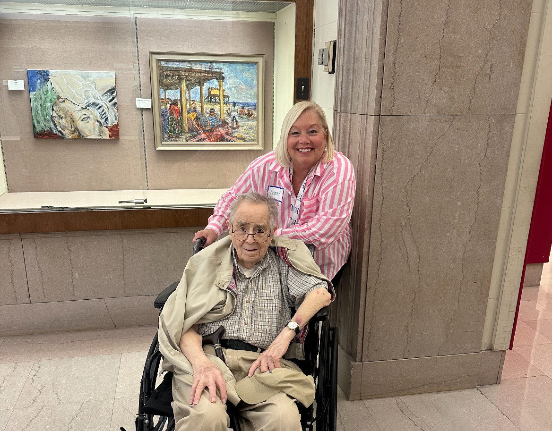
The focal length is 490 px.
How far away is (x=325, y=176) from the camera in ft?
7.35

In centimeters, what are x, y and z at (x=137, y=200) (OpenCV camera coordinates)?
(-91, -10, 317)

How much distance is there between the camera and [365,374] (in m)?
2.57

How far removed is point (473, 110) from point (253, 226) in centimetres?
122

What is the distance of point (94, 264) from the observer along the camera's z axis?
10.4 feet

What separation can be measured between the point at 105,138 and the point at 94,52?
0.52 meters

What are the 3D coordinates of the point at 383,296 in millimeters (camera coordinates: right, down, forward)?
(548, 414, 2471)

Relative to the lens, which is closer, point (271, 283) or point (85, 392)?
point (271, 283)

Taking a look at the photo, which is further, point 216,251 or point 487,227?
point 487,227

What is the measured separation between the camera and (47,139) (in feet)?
9.91

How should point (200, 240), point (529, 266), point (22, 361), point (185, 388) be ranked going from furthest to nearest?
point (529, 266) → point (22, 361) → point (200, 240) → point (185, 388)

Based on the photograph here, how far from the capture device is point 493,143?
7.68 ft

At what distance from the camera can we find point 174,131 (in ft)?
10.3

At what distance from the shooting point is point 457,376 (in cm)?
268

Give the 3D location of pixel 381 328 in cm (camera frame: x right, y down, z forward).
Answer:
(55, 59, 252)

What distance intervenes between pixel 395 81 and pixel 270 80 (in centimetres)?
116

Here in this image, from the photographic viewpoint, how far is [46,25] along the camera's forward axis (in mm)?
2840

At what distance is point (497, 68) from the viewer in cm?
225

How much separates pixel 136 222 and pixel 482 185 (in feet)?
6.75

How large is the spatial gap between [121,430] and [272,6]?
2500mm

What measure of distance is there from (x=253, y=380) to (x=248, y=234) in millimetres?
537

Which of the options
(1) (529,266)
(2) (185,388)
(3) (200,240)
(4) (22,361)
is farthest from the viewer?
(1) (529,266)
